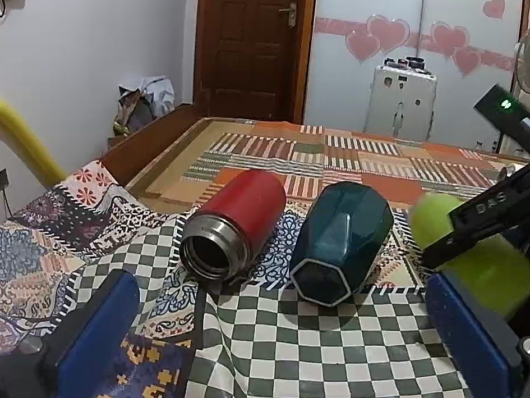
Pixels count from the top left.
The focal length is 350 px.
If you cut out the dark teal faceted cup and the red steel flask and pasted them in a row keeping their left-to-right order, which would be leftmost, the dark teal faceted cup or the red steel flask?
the red steel flask
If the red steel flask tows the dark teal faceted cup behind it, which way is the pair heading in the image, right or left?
left
